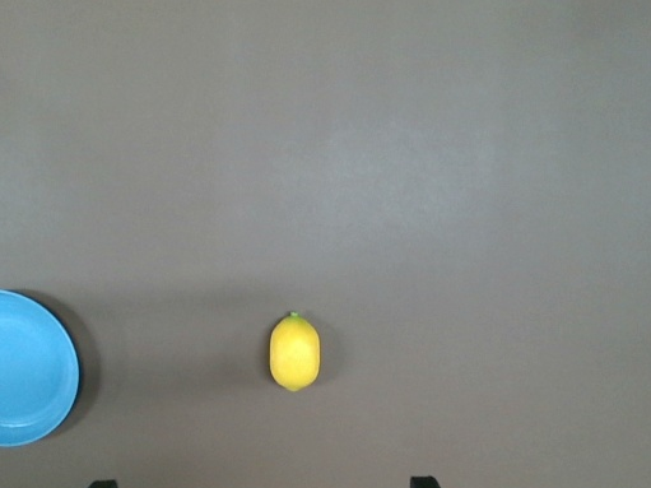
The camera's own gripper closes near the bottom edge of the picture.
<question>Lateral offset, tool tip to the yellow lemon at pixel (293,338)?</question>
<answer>0.9 cm to the right</answer>
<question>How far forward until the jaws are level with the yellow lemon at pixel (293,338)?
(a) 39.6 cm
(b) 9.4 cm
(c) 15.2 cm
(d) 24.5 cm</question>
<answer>a</answer>
